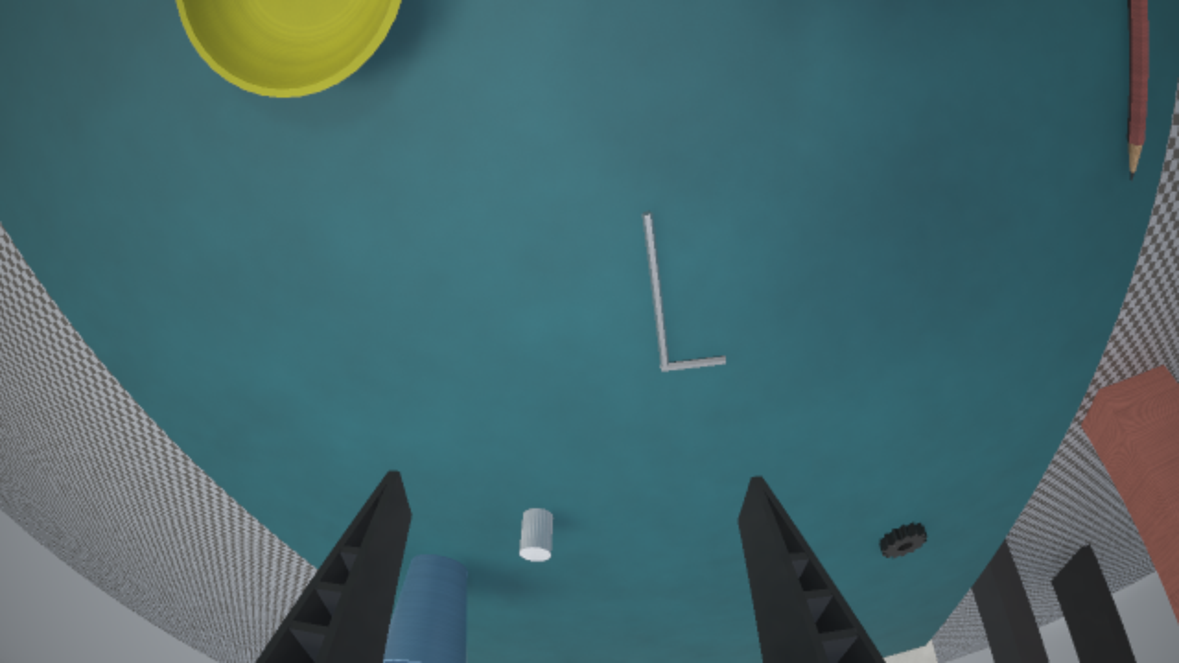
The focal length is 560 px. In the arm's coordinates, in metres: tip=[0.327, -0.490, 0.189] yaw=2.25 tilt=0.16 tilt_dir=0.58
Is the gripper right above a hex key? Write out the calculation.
Hex key: pixel (660, 306)
Spot straight below the gripper: (585, 198)
Error right in the image ≈ 0.033 m
Error up in the image ≈ -0.048 m
Image right, in the arm's axes = (cos(yaw), sin(yaw)) = (cos(2.25), sin(2.25)) = (-0.628, 0.778)
Image up, in the arm's axes = (-sin(yaw), cos(yaw)) = (-0.778, -0.628)
Move = error right × image right + error up × image up = 0.033 × (-0.628, 0.778) + (-0.048) × (-0.778, -0.628) = (0.017, 0.056) m
New position = tip + move = (0.327, -0.490) + (0.017, 0.056) = (0.344, -0.434) m
Length of the move = √(0.017² + 0.056²) = 0.059 m
Lined up (within 0.02 m)? 0.059 ≥ 0.02, so no
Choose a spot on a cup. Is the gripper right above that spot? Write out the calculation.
Cup: pixel (430, 614)
Spot straight below the gripper: (585, 198)
Error right in the image ≈ -0.104 m
Error up in the image ≈ -0.296 m
Image right, in the arm's axes = (cos(yaw), sin(yaw)) = (cos(2.25), sin(2.25)) = (-0.628, 0.778)
Image up, in the arm's axes = (-sin(yaw), cos(yaw)) = (-0.778, -0.628)
Move = error right × image right + error up × image up = -0.104 × (-0.628, 0.778) + (-0.296) × (-0.778, -0.628) = (0.296, 0.105) m
New position = tip + move = (0.327, -0.490) + (0.296, 0.105) = (0.623, -0.385) m
Length of the move = √(0.296² + 0.105²) = 0.314 m
Lined up (within 0.02 m)? 0.314 ≥ 0.02, so no
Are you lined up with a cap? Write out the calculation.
Cap: pixel (536, 535)
Spot straight below the gripper: (585, 198)
Error right in the image ≈ -0.024 m
Error up in the image ≈ -0.219 m
Image right, in the arm's axes = (cos(yaw), sin(yaw)) = (cos(2.25), sin(2.25)) = (-0.628, 0.778)
Image up, in the arm's axes = (-sin(yaw), cos(yaw)) = (-0.778, -0.628)
Move = error right × image right + error up × image up = -0.024 × (-0.628, 0.778) + (-0.219) × (-0.778, -0.628) = (0.185, 0.119) m
New position = tip + move = (0.327, -0.490) + (0.185, 0.119) = (0.512, -0.371) m
Length of the move = √(0.185² + 0.119²) = 0.220 m
Lined up (within 0.02 m)? 0.220 ≥ 0.02, so no
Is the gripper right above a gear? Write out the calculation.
Gear: pixel (905, 536)
Spot straight below the gripper: (585, 198)
Error right in the image ≈ 0.257 m
Error up in the image ≈ -0.259 m
Image right, in the arm's axes = (cos(yaw), sin(yaw)) = (cos(2.25), sin(2.25)) = (-0.628, 0.778)
Image up, in the arm's axes = (-sin(yaw), cos(yaw)) = (-0.778, -0.628)
Move = error right × image right + error up × image up = 0.257 × (-0.628, 0.778) + (-0.259) × (-0.778, -0.628) = (0.040, 0.363) m
New position = tip + move = (0.327, -0.490) + (0.040, 0.363) = (0.367, -0.127) m
Length of the move = √(0.040² + 0.363²) = 0.365 m
Lined up (within 0.02 m)? 0.365 ≥ 0.02, so no
